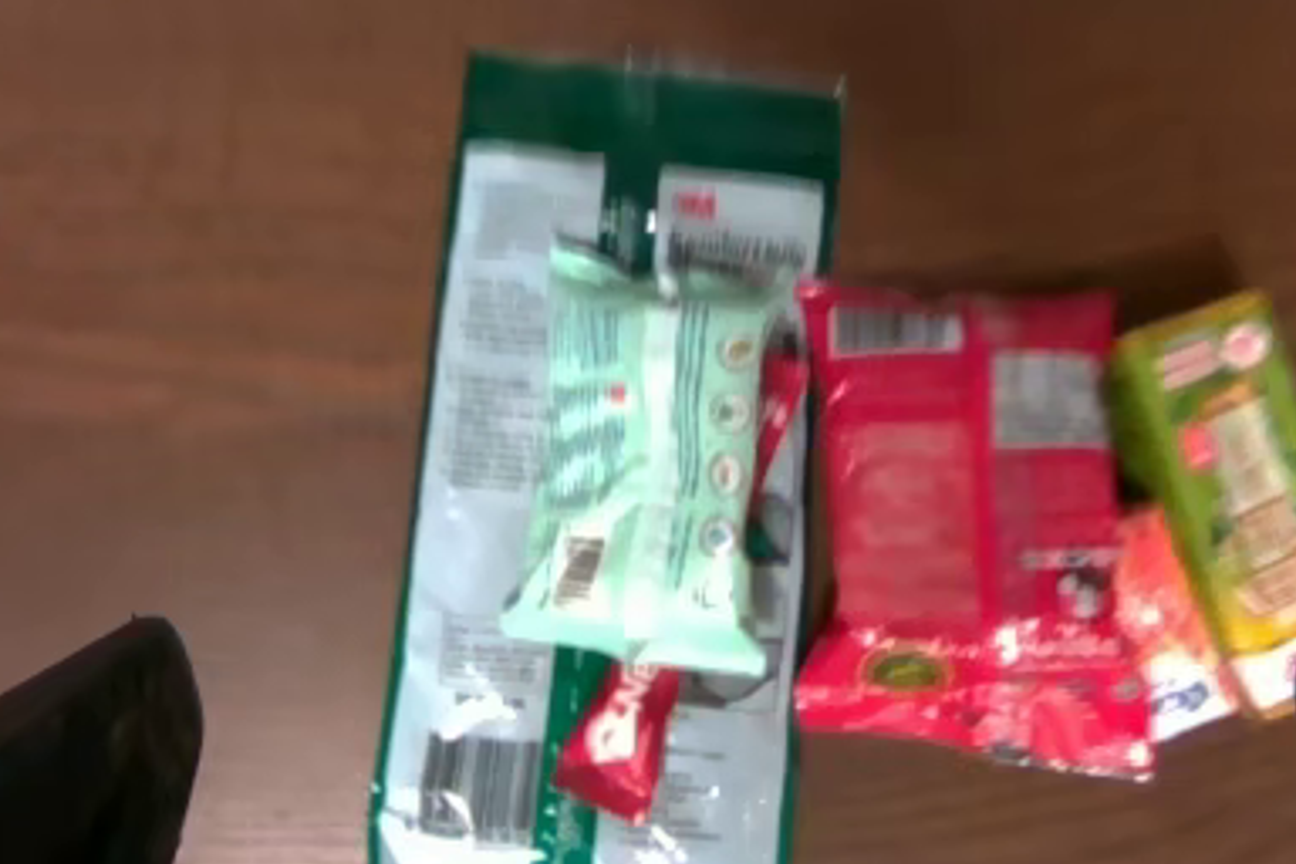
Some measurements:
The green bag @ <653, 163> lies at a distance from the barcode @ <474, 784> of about nine inches.
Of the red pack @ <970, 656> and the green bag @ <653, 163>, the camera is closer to the red pack.
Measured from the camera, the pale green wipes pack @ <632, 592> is thirteen inches away.
